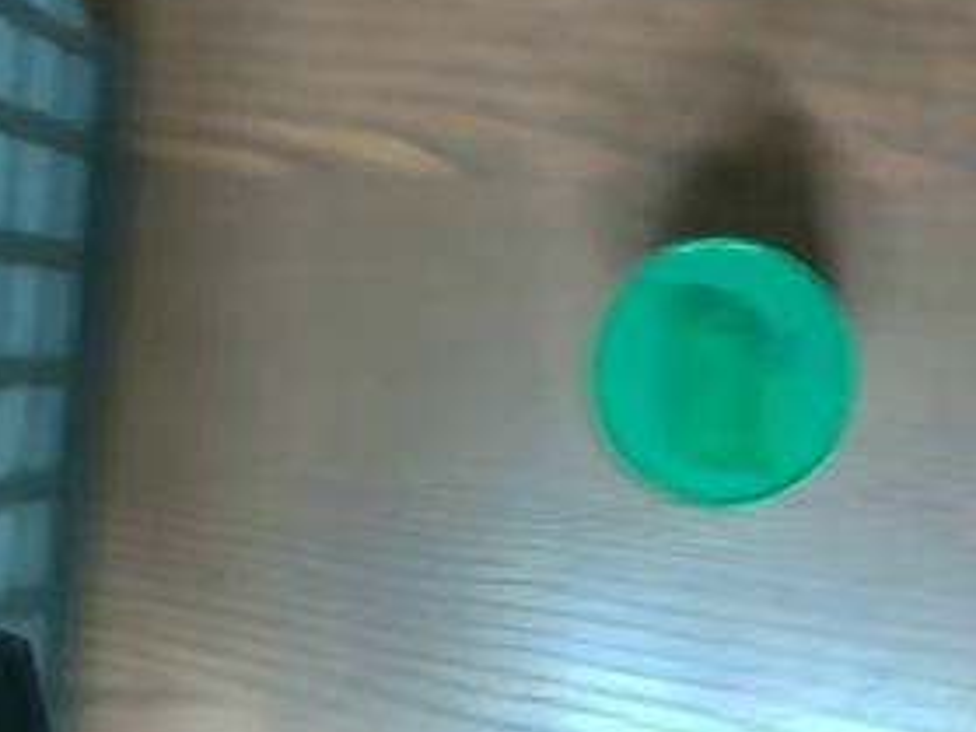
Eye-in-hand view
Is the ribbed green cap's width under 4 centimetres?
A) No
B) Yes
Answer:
A
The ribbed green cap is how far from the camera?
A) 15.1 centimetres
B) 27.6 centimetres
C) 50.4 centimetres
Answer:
B
